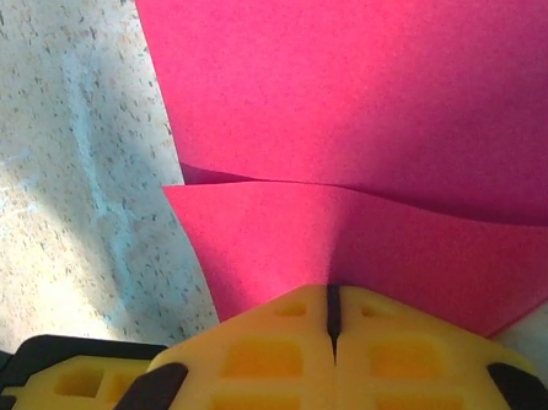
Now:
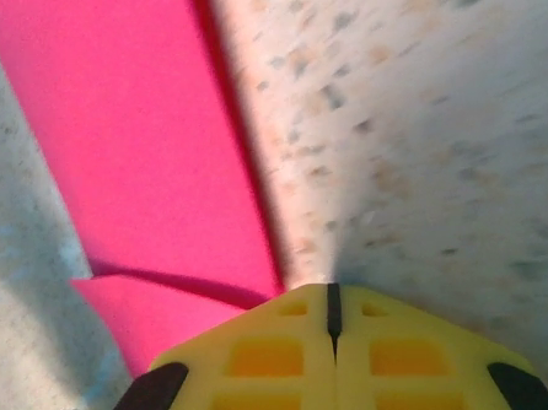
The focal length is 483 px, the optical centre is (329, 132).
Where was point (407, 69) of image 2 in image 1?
out of view
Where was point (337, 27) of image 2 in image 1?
out of view
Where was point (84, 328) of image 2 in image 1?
[146, 249]
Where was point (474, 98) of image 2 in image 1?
out of view
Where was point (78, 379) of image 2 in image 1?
[125, 314]
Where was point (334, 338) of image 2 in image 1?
on the gripper
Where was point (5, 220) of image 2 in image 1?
[50, 111]
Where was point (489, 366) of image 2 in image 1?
on the gripper
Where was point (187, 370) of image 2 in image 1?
on the gripper
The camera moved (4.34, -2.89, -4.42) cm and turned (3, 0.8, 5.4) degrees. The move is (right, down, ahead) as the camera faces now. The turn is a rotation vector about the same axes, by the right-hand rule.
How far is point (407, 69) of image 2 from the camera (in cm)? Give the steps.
In image 1: out of view, so can't triangulate
Estimated depth ≈ 7.2 cm
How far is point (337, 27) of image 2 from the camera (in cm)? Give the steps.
In image 1: out of view, so can't triangulate
Estimated depth ≈ 7.7 cm
